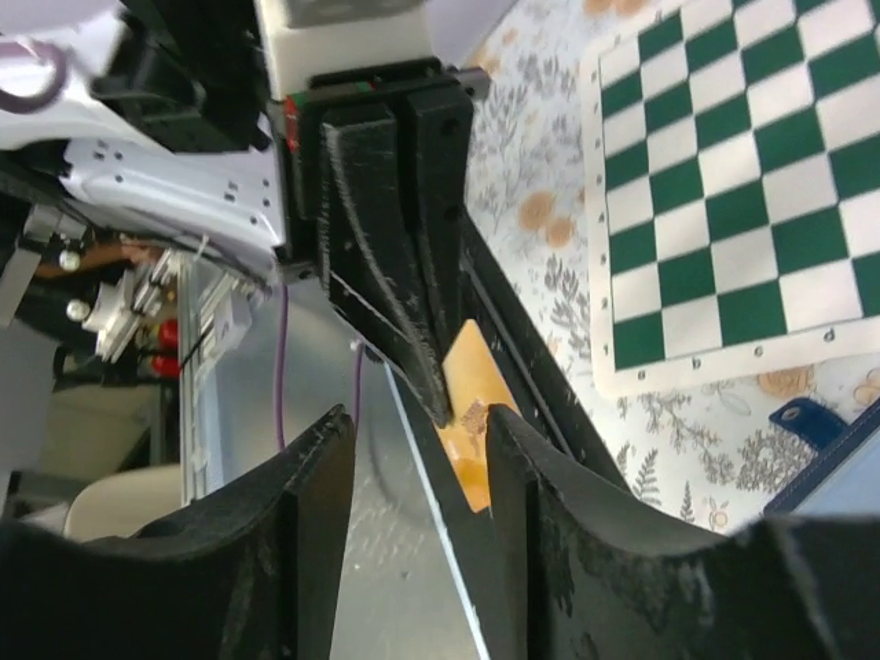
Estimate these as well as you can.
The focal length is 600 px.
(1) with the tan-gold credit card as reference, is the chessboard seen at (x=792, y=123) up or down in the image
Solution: Up
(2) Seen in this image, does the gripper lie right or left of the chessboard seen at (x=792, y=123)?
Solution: Left
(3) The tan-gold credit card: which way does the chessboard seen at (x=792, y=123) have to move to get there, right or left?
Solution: Left
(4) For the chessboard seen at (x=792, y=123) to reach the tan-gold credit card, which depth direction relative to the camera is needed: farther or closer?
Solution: Closer
